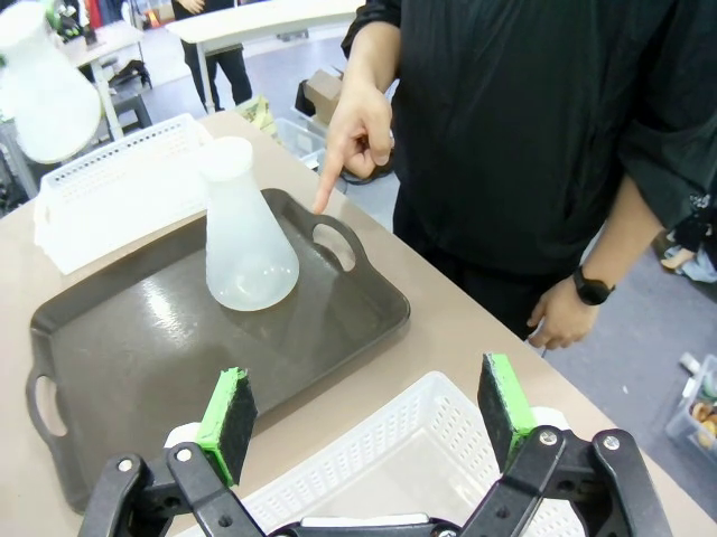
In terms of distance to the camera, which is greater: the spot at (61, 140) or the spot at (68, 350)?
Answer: spot at (68, 350)
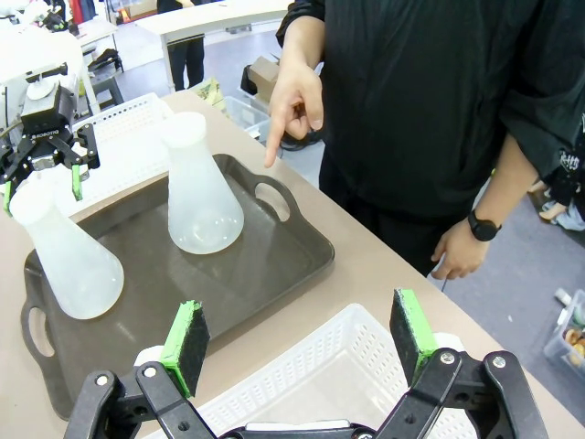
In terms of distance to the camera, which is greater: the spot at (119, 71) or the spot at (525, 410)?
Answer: spot at (119, 71)
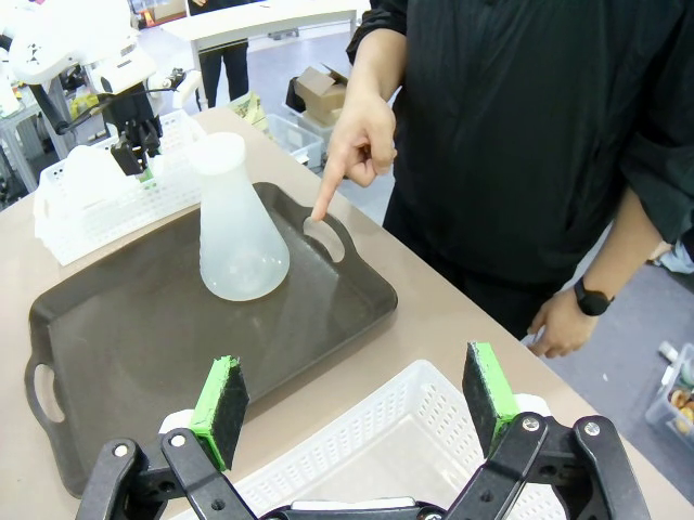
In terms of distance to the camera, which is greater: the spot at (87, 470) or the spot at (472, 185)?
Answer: spot at (472, 185)
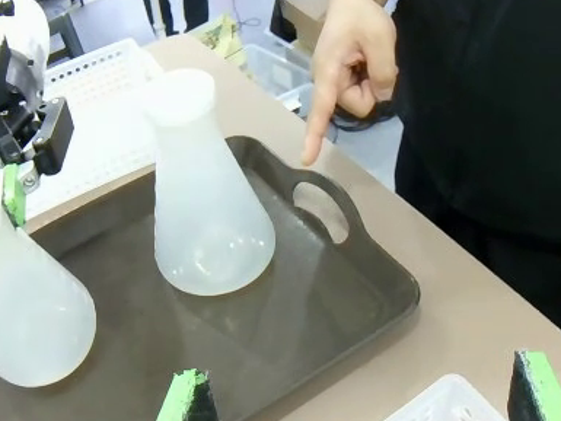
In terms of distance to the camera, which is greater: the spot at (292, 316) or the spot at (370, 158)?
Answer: spot at (370, 158)
